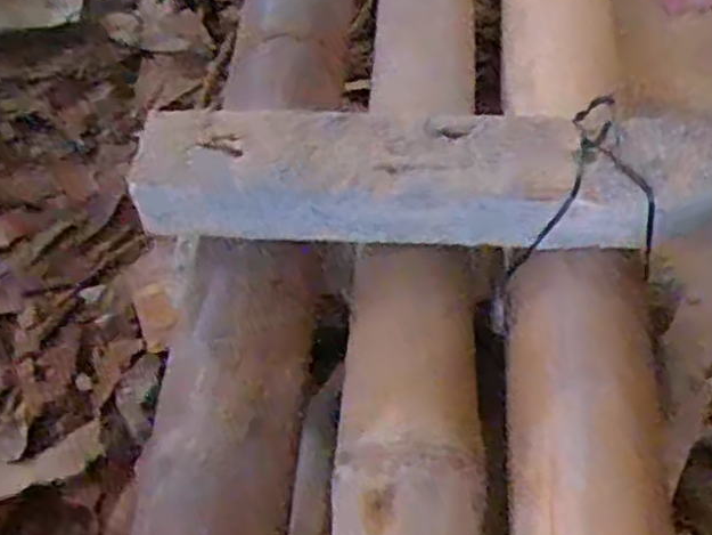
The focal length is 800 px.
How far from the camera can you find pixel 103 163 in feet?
1.896

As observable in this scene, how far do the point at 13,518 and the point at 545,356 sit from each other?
0.289 metres

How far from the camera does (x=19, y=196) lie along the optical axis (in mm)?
582

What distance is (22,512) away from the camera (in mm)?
425

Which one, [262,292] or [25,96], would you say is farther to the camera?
[25,96]

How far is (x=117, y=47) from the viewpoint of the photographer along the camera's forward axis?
0.648 meters

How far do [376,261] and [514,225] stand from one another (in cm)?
6.5

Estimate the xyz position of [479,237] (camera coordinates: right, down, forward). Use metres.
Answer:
(0.054, -0.013, 0.349)

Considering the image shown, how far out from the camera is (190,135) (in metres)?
0.352

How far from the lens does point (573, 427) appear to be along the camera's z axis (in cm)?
32.2

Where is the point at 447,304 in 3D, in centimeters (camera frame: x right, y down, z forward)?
(4.1, 1.6, 35.6)

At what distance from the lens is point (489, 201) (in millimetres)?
330

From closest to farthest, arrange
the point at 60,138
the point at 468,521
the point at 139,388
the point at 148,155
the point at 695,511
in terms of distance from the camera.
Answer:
the point at 468,521 < the point at 148,155 < the point at 695,511 < the point at 139,388 < the point at 60,138

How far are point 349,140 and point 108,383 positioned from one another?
0.218 metres

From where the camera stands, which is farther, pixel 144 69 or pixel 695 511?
pixel 144 69

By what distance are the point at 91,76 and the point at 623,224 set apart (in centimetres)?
45.2

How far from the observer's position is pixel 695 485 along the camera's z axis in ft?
1.329

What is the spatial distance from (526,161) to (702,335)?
7.09 inches

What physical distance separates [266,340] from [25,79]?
404 mm

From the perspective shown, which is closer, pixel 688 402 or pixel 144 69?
pixel 688 402

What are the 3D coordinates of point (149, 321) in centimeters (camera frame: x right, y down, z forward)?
(-11.9, 3.1, 46.4)

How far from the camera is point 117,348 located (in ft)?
1.552

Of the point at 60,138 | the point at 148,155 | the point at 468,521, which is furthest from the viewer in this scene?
the point at 60,138
